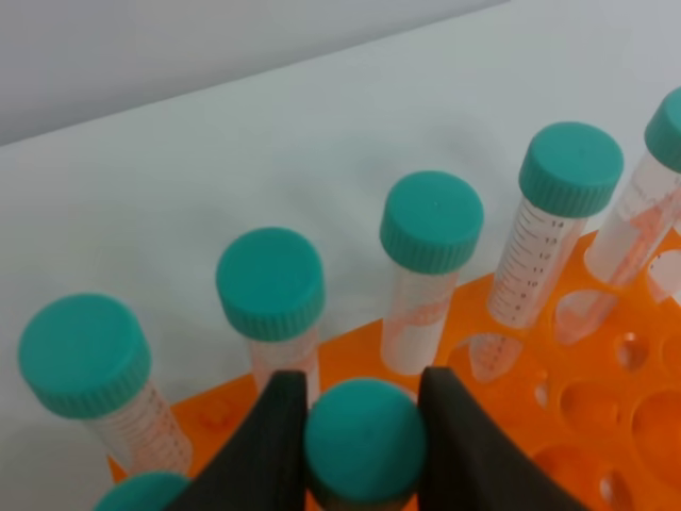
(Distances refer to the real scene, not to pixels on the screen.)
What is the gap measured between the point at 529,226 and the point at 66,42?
252 millimetres

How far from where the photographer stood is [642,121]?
36.1 cm

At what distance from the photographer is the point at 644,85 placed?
1.243 feet

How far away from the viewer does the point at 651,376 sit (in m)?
0.215

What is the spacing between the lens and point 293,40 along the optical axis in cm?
37.6

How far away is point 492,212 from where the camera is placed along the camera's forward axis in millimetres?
321

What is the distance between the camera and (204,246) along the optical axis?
0.303m

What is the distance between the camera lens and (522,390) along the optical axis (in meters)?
0.215

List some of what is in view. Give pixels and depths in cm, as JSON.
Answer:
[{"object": "test tube", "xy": [364, 442], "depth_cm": 10.2}]

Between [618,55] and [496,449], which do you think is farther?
[618,55]

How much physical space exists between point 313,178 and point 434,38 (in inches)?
5.34

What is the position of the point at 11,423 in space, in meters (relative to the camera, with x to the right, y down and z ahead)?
(-0.129, 0.063, 0.251)

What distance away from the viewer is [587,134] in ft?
0.535

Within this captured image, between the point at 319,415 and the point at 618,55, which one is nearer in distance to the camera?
the point at 319,415

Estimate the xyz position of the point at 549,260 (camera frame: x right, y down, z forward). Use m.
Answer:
(0.058, 0.000, 0.184)

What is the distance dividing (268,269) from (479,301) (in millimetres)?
101

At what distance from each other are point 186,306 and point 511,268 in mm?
150

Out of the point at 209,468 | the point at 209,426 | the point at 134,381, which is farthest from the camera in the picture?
the point at 209,426
